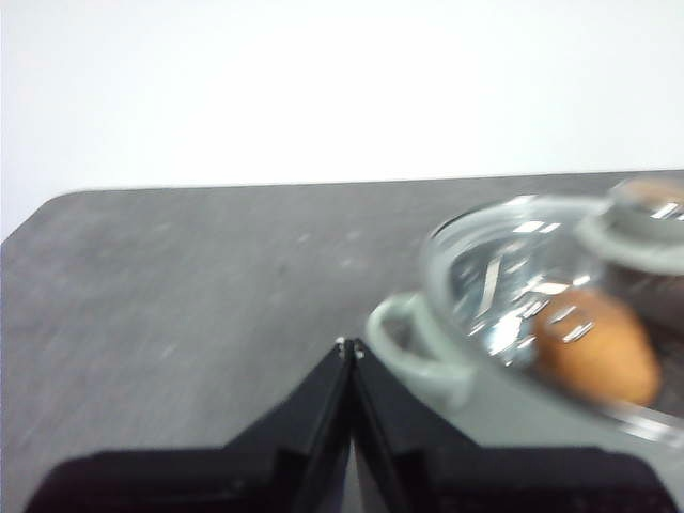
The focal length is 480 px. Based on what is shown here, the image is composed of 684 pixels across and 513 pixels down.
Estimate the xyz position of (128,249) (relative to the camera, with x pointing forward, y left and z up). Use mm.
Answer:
(585, 266, 9)

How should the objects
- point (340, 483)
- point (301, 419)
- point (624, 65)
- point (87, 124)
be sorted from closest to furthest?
1. point (301, 419)
2. point (340, 483)
3. point (87, 124)
4. point (624, 65)

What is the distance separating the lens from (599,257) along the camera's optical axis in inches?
10.59

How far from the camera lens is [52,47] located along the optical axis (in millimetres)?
645

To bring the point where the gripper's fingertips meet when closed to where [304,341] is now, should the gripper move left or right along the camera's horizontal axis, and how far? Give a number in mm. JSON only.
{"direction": "left", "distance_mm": 42}

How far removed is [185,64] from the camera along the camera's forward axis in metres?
0.677

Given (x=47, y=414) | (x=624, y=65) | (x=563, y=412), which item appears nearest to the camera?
(x=563, y=412)

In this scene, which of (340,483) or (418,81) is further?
(418,81)

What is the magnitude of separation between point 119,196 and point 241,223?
0.712 ft

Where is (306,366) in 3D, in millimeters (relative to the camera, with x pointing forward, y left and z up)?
(415, 38, -93)

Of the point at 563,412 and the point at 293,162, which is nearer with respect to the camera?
the point at 563,412

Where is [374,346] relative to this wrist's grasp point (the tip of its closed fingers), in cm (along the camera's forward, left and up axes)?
(12.2, -1.3, -2.0)

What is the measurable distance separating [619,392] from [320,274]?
12.90 inches

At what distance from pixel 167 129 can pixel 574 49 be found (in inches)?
24.37

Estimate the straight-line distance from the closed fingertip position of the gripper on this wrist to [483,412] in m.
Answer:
0.136

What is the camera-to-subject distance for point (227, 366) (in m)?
0.413

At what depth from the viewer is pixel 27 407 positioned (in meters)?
0.370

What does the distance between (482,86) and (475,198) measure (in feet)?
0.566

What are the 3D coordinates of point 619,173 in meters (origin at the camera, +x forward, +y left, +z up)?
(0.843, -0.465, 0.144)

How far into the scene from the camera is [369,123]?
0.751 meters

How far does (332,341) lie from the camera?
1.457 feet

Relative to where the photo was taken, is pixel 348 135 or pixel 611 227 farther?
pixel 348 135

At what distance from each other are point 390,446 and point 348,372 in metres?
0.032

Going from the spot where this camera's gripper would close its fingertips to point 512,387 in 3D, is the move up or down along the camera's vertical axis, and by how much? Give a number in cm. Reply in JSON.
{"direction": "down", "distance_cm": 3.2}

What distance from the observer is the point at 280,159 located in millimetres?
761

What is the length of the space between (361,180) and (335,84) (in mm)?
156

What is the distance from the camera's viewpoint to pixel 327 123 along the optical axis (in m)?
0.742
